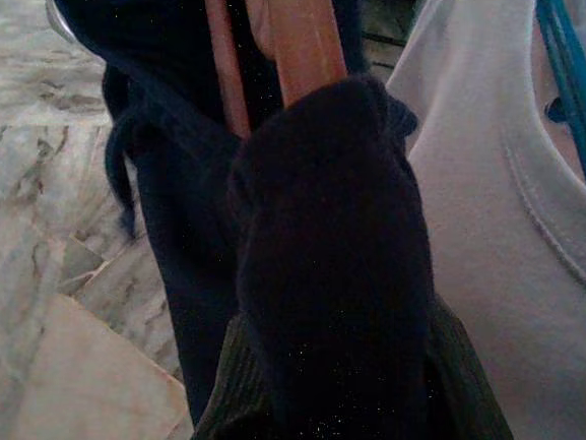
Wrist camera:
### quick check: point 165,148 or point 110,398 closer to cam?
point 165,148

### Give me the range from the camera to point 147,318. Don't use digits.
seven hundred eighty-five millimetres

### How far does point 269,132 lie from the point of view of this shot? Don't use digits.
sixty-one millimetres

### in the picture how much farther away point 133,261 is than point 148,16
Don't use digits.
seven hundred thirty-one millimetres

### How far off is point 74,249 from whoever took this picture? Don't use digits.
eight hundred fifty millimetres

### What's the straight distance from point 147,318 over to point 269,132? Don't use digits.
eight hundred one millimetres

